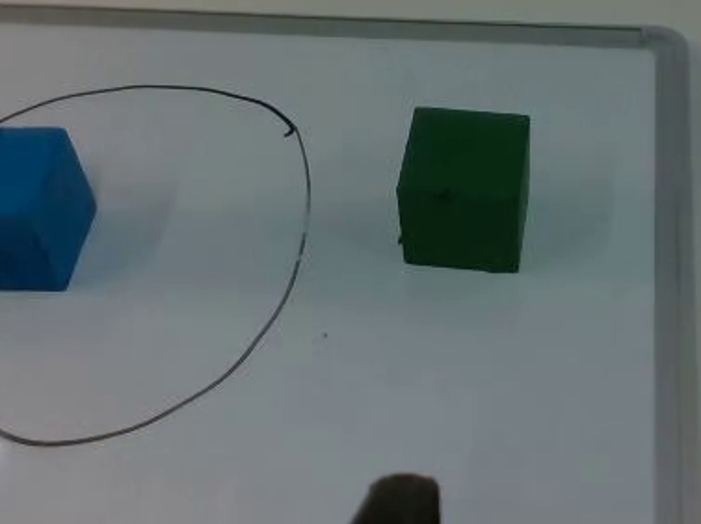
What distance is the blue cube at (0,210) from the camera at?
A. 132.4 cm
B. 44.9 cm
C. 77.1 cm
B.
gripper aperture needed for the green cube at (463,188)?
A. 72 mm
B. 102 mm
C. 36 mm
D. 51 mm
D.
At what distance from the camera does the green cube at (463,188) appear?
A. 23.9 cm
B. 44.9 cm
B.
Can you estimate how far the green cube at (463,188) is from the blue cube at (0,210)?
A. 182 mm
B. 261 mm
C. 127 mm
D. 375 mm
A.
